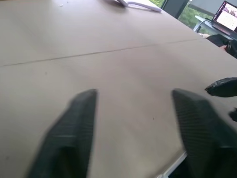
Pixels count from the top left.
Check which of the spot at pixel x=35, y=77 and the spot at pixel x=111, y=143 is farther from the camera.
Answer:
The spot at pixel x=35, y=77 is farther.
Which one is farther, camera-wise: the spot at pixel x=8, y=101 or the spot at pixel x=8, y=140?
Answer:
The spot at pixel x=8, y=101 is further away.
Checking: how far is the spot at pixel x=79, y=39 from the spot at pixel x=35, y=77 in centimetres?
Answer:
Around 11.2 centimetres, point to point.
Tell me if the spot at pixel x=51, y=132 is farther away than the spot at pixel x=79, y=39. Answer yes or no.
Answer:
no
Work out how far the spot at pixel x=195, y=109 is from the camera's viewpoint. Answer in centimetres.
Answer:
Estimated at 7.5 centimetres.
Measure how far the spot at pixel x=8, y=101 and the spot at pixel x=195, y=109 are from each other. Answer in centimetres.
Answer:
About 13.7 centimetres apart.
